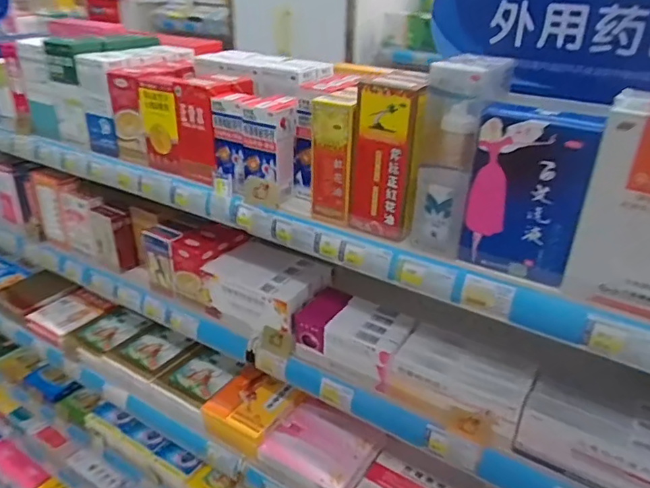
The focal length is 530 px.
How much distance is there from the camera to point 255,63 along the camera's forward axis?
74.1 centimetres

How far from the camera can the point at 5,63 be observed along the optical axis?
874 millimetres

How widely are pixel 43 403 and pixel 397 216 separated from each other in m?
1.045

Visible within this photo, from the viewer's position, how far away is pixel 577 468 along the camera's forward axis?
1.870 feet

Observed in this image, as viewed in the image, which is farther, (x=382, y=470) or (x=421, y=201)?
(x=382, y=470)

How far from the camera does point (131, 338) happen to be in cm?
104.9

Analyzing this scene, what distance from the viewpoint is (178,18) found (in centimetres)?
232.4

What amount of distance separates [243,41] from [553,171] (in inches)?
70.40

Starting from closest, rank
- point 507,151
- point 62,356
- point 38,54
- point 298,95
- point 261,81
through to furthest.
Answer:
point 507,151 → point 298,95 → point 261,81 → point 38,54 → point 62,356

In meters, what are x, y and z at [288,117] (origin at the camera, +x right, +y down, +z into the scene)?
(-0.044, -0.152, 0.642)

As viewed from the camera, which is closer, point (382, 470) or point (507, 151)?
point (507, 151)

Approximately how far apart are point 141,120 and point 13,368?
33.01 inches

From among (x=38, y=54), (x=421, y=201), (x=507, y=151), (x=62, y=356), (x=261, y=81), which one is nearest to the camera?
(x=507, y=151)

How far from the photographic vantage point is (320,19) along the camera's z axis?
1892 mm

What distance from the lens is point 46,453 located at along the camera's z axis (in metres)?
1.334

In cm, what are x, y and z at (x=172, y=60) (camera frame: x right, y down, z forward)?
(-23.8, -28.7, 83.0)

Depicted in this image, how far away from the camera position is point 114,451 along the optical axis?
3.590ft

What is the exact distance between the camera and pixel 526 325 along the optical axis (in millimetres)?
517

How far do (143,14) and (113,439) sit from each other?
6.235ft

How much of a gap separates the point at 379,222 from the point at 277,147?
153 mm

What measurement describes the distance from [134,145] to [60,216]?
0.936 ft

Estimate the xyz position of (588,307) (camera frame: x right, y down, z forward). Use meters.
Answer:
(0.242, 0.058, 0.488)

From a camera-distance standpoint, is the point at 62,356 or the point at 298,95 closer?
the point at 298,95
